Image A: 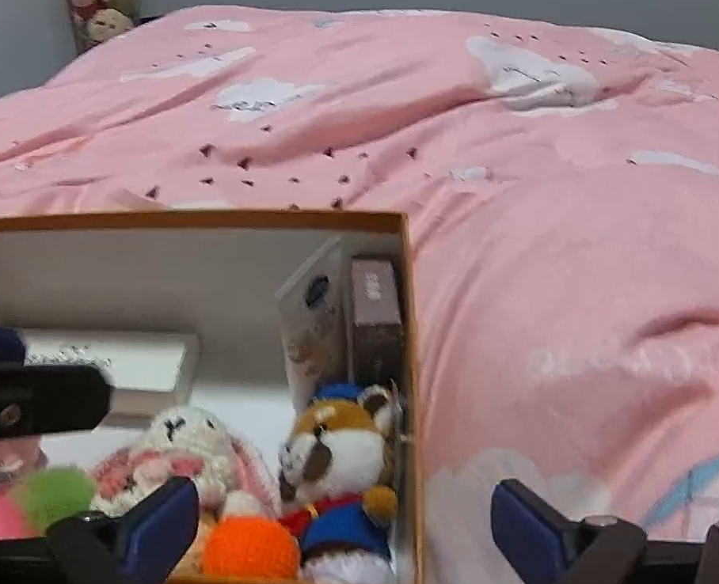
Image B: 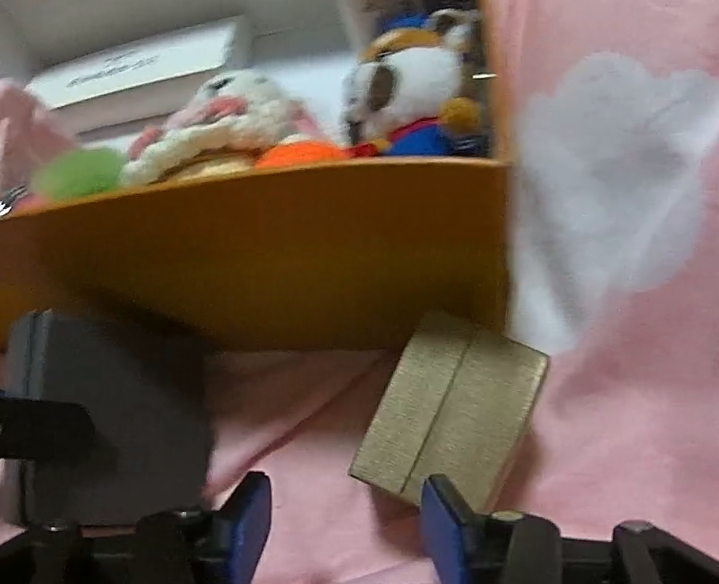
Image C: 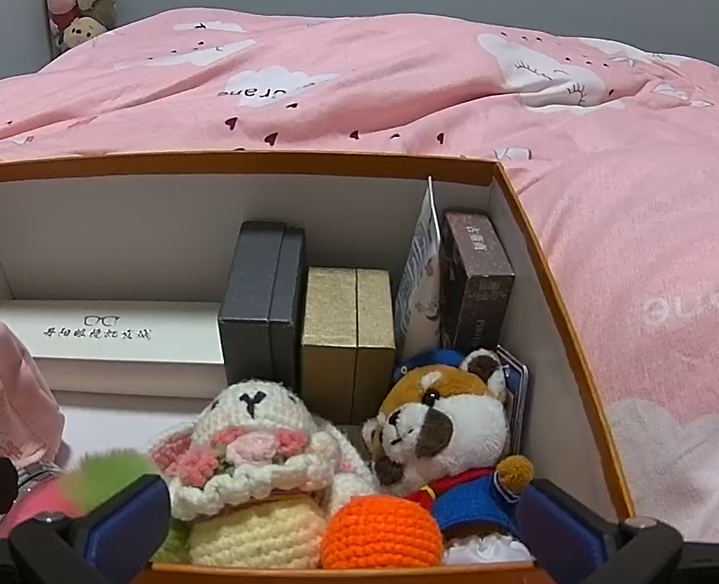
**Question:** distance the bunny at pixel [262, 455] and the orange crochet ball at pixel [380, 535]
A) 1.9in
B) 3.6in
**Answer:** A

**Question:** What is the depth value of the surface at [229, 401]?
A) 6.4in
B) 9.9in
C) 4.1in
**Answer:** B

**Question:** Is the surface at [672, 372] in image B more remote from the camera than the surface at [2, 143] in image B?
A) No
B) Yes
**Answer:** A

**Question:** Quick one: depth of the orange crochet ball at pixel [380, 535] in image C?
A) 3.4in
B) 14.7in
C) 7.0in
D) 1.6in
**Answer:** C

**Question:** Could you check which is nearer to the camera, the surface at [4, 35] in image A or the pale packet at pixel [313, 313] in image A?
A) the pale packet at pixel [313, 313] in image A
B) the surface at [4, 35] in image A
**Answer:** A

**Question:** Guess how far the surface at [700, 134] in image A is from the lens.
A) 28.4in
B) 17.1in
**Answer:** A

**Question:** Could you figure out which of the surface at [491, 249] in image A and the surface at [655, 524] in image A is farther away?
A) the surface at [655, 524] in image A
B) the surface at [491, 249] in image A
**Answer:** B

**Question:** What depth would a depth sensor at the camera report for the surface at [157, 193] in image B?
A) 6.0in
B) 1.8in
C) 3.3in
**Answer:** A

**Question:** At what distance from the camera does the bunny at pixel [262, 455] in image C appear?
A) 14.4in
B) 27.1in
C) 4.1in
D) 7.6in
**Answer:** D

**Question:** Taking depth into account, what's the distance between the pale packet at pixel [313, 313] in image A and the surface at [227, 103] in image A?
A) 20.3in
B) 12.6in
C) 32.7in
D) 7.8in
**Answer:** A

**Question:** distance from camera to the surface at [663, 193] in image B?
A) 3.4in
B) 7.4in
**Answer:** B

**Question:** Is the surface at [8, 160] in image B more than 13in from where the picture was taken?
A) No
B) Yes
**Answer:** A

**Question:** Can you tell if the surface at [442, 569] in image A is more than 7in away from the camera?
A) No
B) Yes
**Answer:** B

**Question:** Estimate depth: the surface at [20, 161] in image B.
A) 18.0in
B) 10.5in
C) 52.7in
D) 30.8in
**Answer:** B

